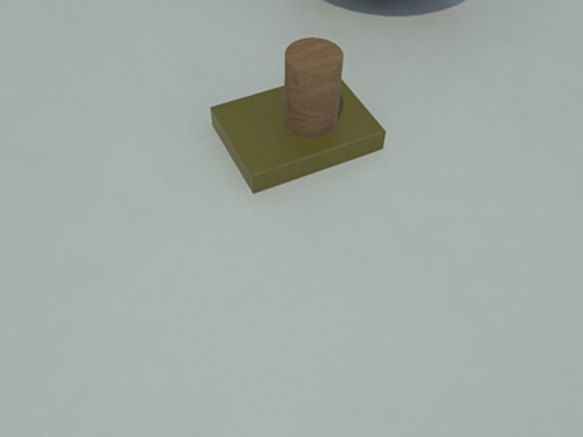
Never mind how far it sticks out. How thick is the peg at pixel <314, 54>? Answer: 0.9 inches.
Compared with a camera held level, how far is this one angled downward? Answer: 51 deg.
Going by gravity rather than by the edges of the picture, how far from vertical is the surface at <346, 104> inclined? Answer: 90 deg.
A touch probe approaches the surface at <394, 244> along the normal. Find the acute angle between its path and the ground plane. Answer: 90 deg.
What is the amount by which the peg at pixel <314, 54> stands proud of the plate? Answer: 1.3 inches.
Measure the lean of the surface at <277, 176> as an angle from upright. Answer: 0 deg.
